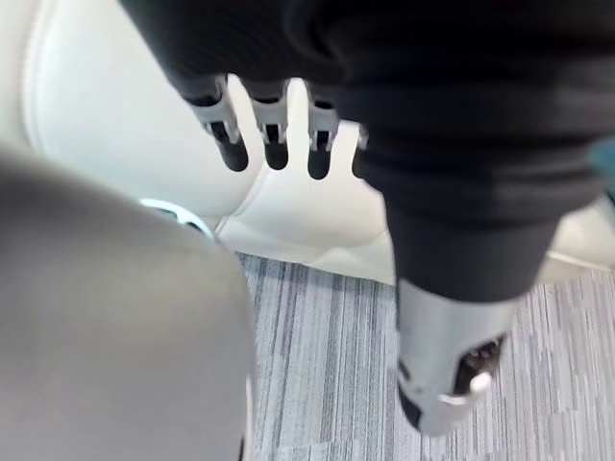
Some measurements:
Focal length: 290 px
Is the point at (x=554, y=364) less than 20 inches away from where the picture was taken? no
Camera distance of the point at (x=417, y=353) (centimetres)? 6.7 centimetres
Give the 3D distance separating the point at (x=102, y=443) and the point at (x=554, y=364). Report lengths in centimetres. 130.6 centimetres
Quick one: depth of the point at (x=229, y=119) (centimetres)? 13.3 centimetres
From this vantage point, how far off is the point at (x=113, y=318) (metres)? 0.086 metres
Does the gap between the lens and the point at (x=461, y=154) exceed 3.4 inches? no
